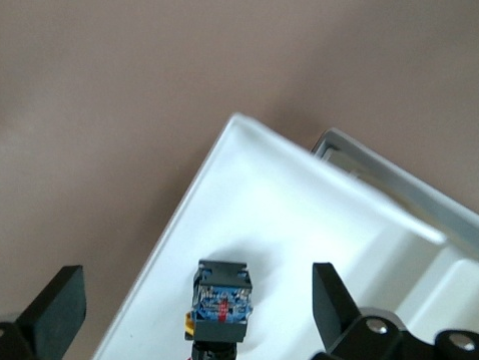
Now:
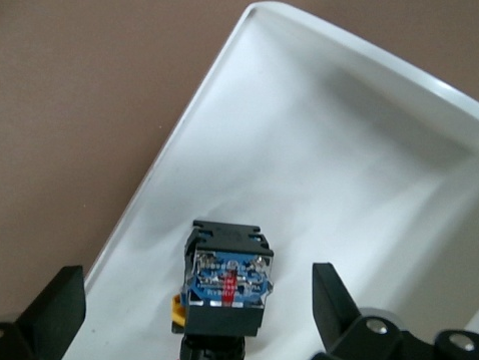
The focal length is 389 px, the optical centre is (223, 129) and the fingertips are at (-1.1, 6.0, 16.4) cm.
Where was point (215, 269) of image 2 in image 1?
[212, 298]
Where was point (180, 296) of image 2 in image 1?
[191, 313]
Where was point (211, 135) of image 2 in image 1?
[210, 204]
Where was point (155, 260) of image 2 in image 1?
[173, 287]
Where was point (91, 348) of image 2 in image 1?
[130, 348]
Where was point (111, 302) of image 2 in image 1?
[143, 316]
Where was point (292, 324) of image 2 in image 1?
[273, 331]
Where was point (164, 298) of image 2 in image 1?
[180, 314]
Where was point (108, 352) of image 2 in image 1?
[142, 351]
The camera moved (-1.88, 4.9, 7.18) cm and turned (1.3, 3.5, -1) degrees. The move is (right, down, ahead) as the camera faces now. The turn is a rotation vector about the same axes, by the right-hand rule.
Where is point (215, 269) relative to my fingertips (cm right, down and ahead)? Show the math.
In image 1: (212, 298)
Lens distortion: small
With the camera's turn undone = (212, 298) rotated by (-1.3, -3.5, 1) degrees = (185, 309)
Parallax in y = 309 - 269 = 40 px
Pixels from centre = 309 - 129 = 180 px
Depth = (focal length · move down - pixels from centre · move ahead) / parallax = (389 · 4.9 - 180 · 7.18) / 40 = (1906.1 - 1292.4) / 40 = 613.7 / 40 = 15.3 cm
Right of the camera = (x - centre x) · depth / focal length = (215 - 223) · 15.3 / 389 = -0.3 cm
Down from the camera = (y - centre y) · depth / focal length = (269 - 129) · 15.3 / 389 = 5.5 cm
From the fingertips = (right, down, depth) - fingertips = (-0.3, 5.5, 15.3) - (-1.1, 6.0, 16.4) = (0.8, -0.5, -1.1) cm
Between the fingers? yes
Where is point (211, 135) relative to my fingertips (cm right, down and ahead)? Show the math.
In image 1: (210, 204)
Lens distortion: small
With the camera's turn undone = (210, 204) rotated by (-1.3, -3.5, 1) degrees = (185, 213)
Parallax in y = 213 - 135 = 78 px
Pixels from centre = 213 - 129 = 84 px
Depth = (focal length · move down - pixels from centre · move ahead) / parallax = (389 · 4.9 - 84 · 7.18) / 78 = (1906.1 - 603.12) / 78 = 1302.98 / 78 = 16.7 cm
Right of the camera = (x - centre x) · depth / focal length = (211 - 223) · 16.7 / 389 = -0.5 cm
Down from the camera = (y - centre y) · depth / focal length = (135 - 129) · 16.7 / 389 = 0.3 cm
From the fingertips = (right, down, depth) - fingertips = (-0.5, 0.3, 16.7) - (-1.1, 6.0, 16.4) = (0.6, -5.7, 0.3) cm
Between the fingers? no
